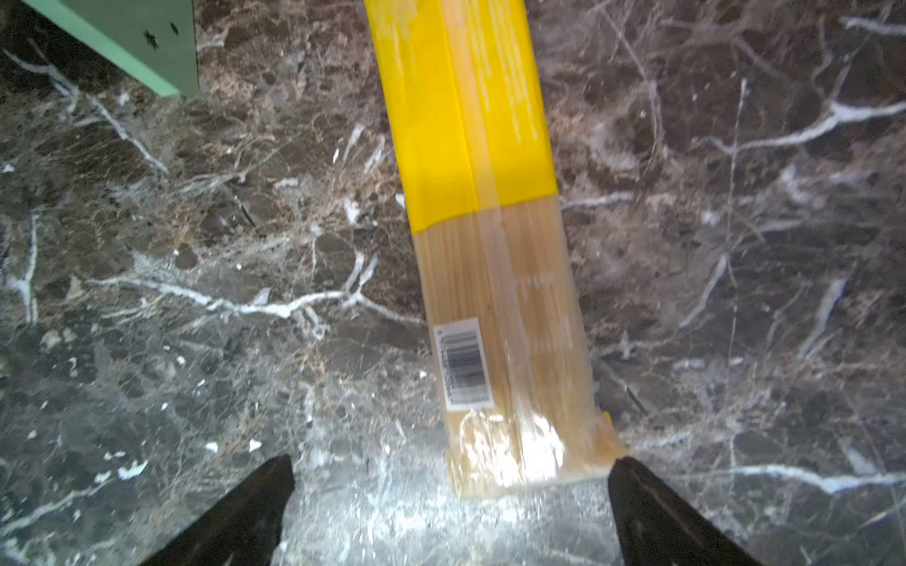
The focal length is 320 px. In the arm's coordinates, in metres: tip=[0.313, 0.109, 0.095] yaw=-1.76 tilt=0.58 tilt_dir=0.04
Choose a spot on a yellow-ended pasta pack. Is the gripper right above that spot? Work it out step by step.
Yellow-ended pasta pack: pixel (480, 220)
Going straight down, the gripper lands at: (462, 422)
Error right in the picture ≈ 0.010 m
Error up in the picture ≈ 0.088 m
Picture right, in the arm's axes = (cos(yaw), sin(yaw)) = (cos(-1.76), sin(-1.76)) = (-0.188, -0.982)
Picture up, in the arm's axes = (-sin(yaw), cos(yaw)) = (0.982, -0.188)
Move = error right * picture right + error up * picture up = 0.010 * (-0.188, -0.982) + 0.088 * (0.982, -0.188) = (0.085, -0.026) m
New position = tip + move = (0.313, 0.109) + (0.085, -0.026) = (0.398, 0.083) m
Distance to move = sqrt(0.085^2 + (-0.026)^2) = 0.089 m
Lined up (within 0.02 m)? 0.089 >= 0.02, so no
